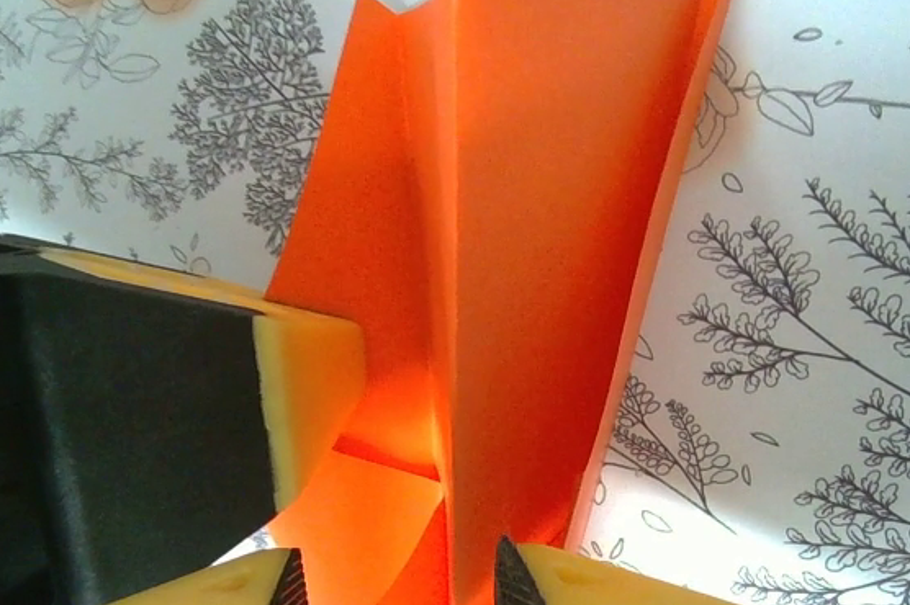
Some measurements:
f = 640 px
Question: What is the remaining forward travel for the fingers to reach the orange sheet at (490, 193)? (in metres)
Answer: 0.041

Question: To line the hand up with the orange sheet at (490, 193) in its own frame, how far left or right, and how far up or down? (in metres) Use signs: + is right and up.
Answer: (0.016, 0.047)

